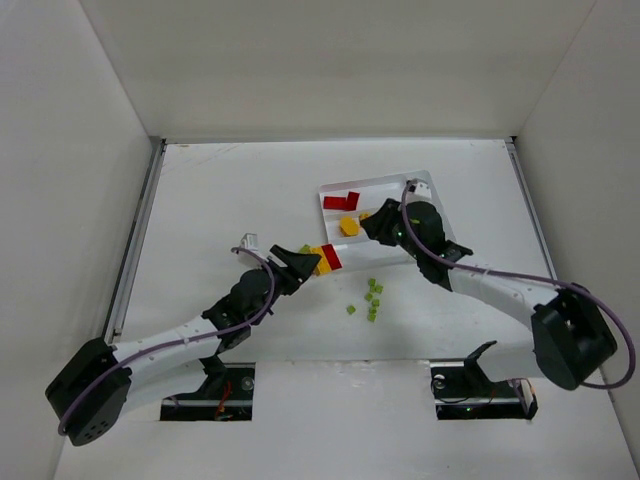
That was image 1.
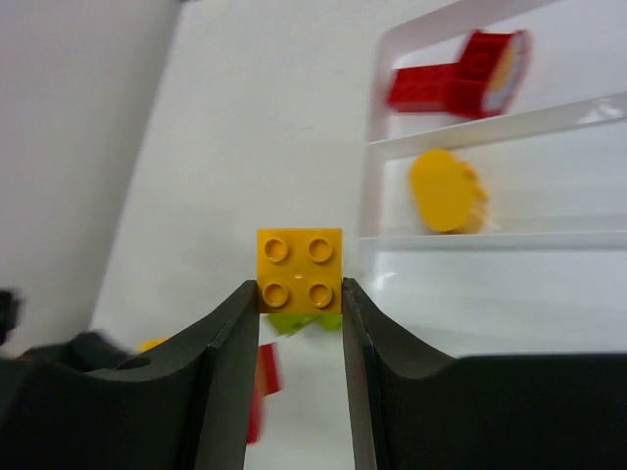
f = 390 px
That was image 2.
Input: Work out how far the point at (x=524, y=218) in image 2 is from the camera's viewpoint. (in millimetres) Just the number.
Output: 257
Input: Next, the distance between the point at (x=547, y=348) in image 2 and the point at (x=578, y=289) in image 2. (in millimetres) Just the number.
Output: 40
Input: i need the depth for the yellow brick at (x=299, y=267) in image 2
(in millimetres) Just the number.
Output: 141
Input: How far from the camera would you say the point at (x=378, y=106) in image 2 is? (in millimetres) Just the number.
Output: 330
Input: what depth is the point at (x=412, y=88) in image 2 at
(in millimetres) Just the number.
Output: 310
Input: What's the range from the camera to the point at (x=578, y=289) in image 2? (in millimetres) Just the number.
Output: 230
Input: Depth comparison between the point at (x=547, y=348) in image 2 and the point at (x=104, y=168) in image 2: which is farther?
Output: point at (x=104, y=168) in image 2
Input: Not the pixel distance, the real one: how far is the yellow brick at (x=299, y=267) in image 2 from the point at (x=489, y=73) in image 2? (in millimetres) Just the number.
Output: 199
